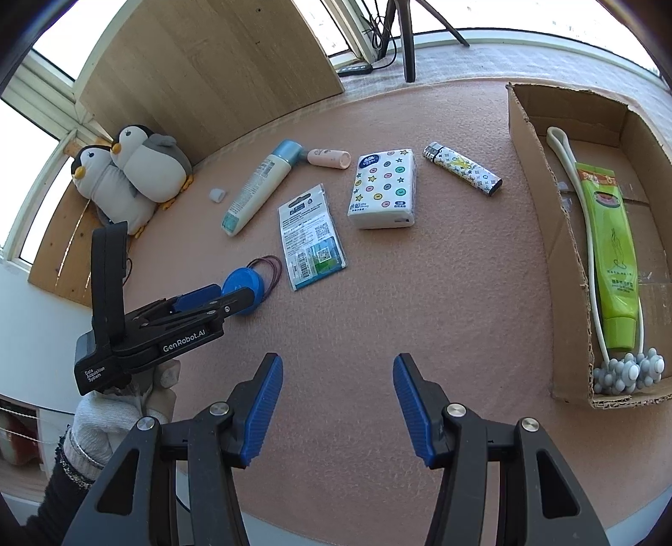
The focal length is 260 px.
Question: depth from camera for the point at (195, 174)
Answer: 49.4 centimetres

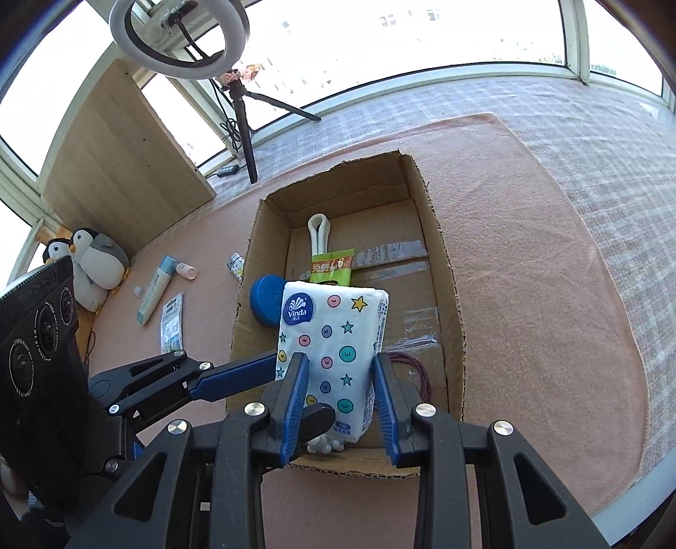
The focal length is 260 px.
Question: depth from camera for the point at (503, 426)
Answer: 6.4 centimetres

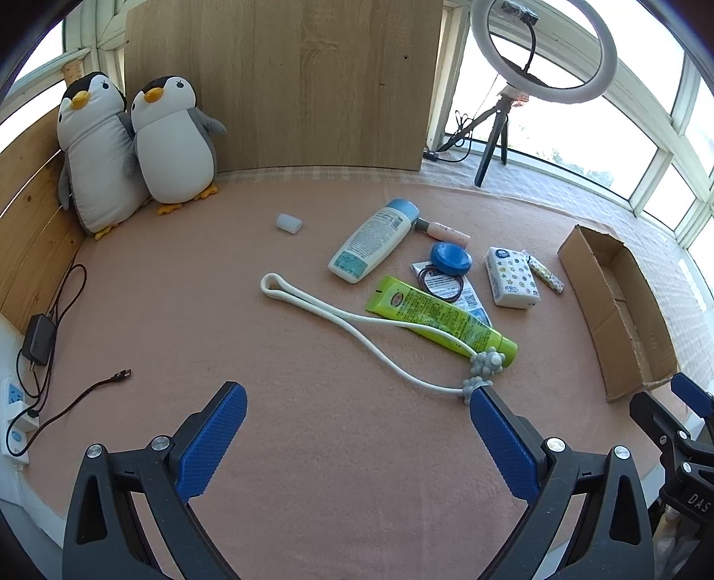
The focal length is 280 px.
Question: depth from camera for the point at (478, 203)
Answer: 41.0 centimetres

